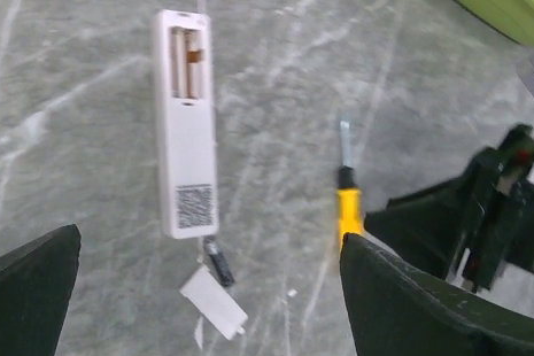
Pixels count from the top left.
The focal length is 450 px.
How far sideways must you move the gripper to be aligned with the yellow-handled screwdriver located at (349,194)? Right by 11 cm.
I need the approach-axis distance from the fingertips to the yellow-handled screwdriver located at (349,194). 16 cm.
